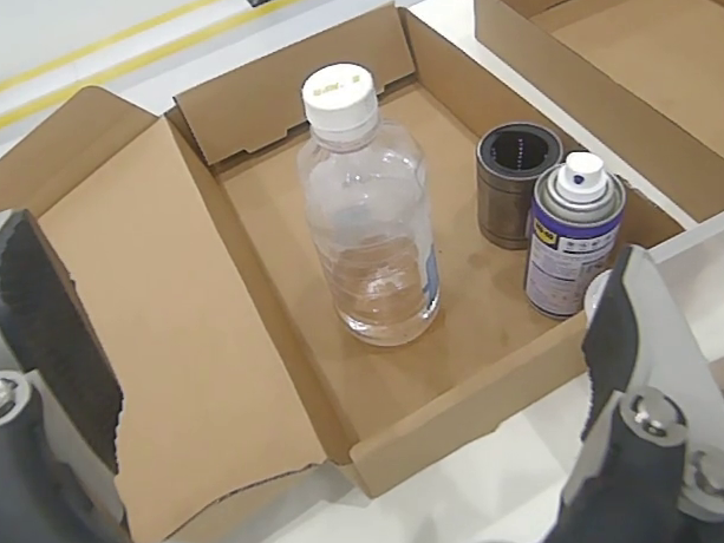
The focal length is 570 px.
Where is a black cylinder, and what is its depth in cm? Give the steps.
Location: (516, 154)
Endpoints: (485, 238), (531, 124)
Span in pixels = sqrt((531 - 485)**2 + (238 - 124)**2) = 123 px
Physical span ~ 8.0 cm
Depth = focal length * physical span / span in pixels = 570 * 8.0 / 123 = 37.1 cm
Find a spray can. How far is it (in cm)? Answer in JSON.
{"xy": [580, 201], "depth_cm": 27.5}
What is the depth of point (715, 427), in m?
0.083
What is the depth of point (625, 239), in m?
0.337
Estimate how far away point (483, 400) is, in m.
0.276
